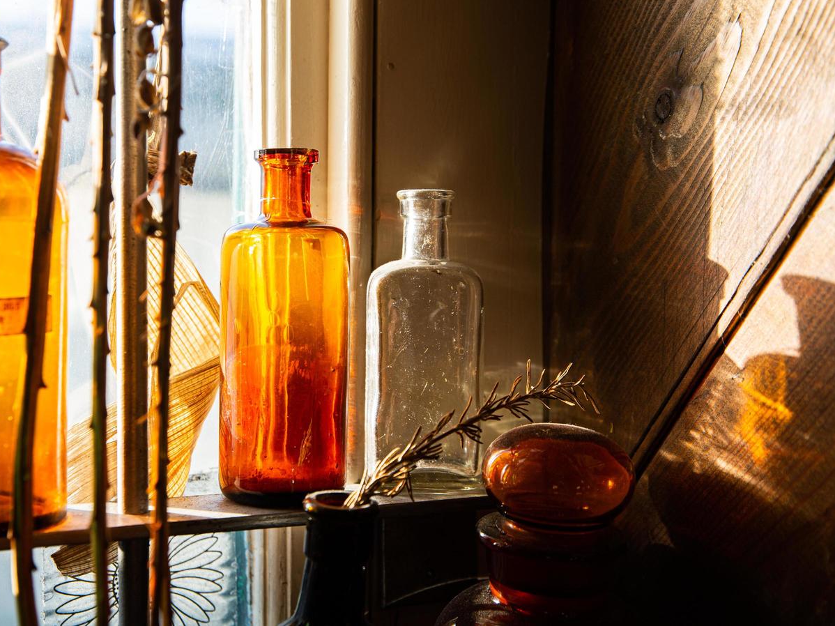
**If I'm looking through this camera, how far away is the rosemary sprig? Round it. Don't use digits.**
fifty-two centimetres

